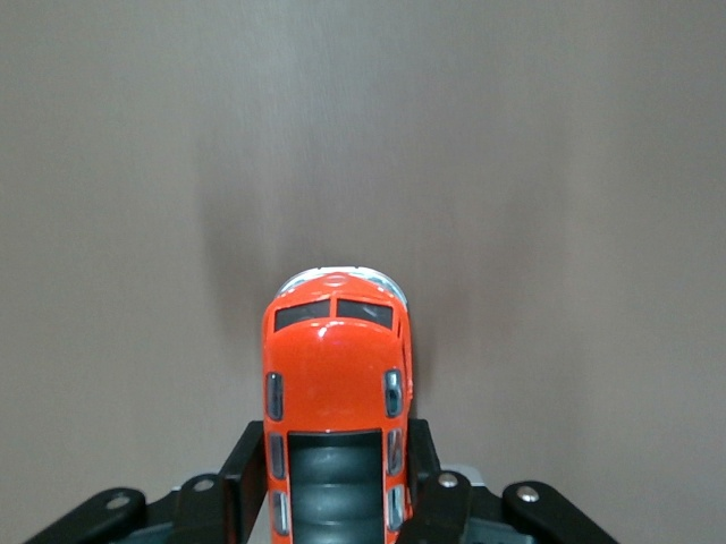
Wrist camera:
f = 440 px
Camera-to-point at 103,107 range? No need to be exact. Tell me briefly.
The camera is 16cm from the point at 103,107.

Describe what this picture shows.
A shiny orange toy vehicle with dark windows sits between the black jaws of a gripper, in front of a plain grey surface.

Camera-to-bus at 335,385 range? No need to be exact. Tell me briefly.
Around 12cm.

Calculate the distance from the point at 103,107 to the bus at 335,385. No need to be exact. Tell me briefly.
14cm or so.

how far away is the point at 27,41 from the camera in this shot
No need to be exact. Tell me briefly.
Depth: 16cm.

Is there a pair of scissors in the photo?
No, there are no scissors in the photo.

